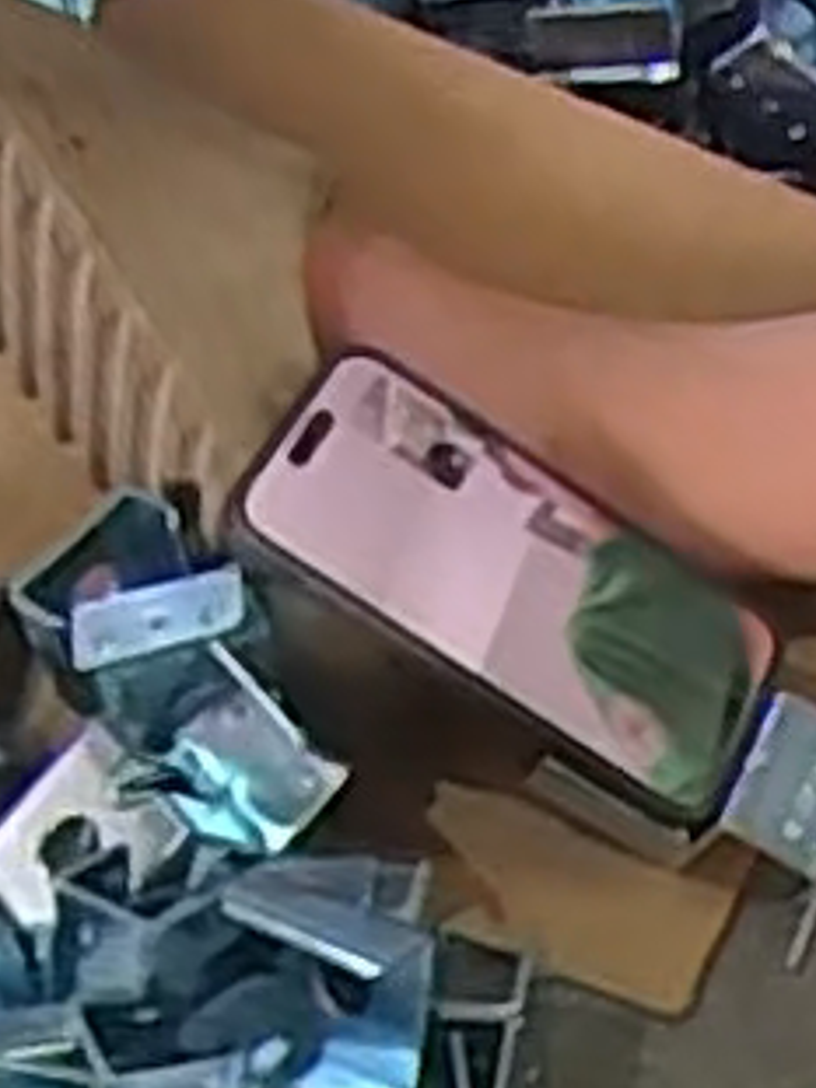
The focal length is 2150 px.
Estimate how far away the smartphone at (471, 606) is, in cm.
56.5
